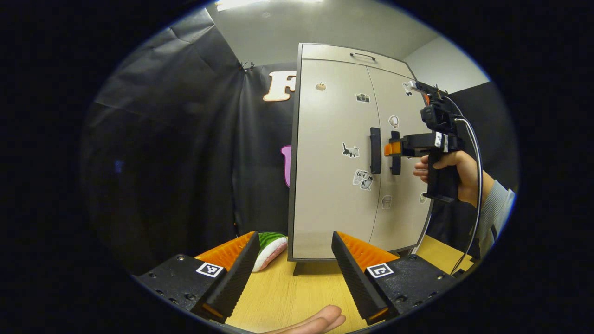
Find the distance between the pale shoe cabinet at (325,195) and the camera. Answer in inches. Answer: Close to 15.8 inches.
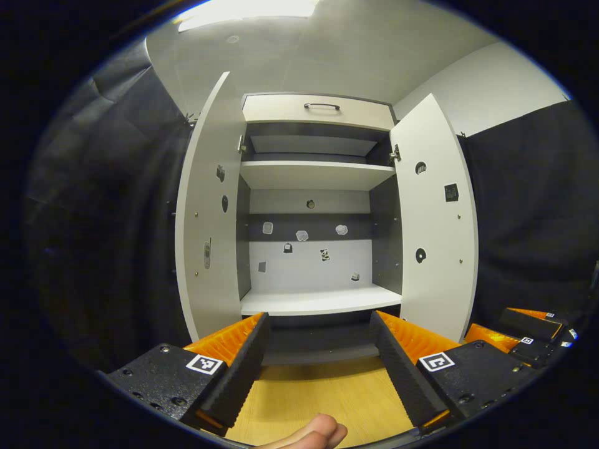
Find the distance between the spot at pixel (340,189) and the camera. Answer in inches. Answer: Close to 15.2 inches.
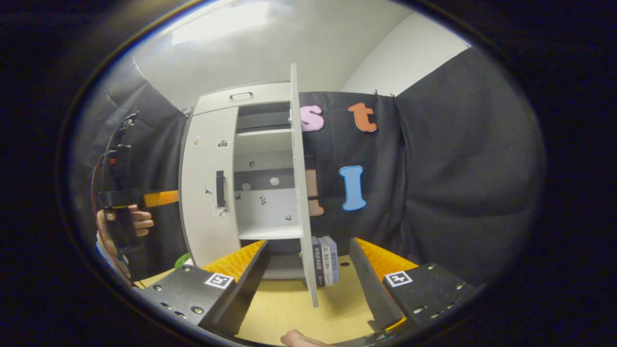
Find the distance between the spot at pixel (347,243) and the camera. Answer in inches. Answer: Close to 36.2 inches.
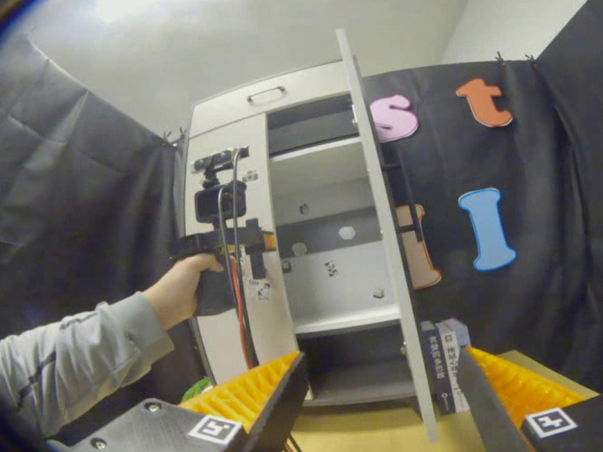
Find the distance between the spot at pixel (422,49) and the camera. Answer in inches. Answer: Close to 81.7 inches.
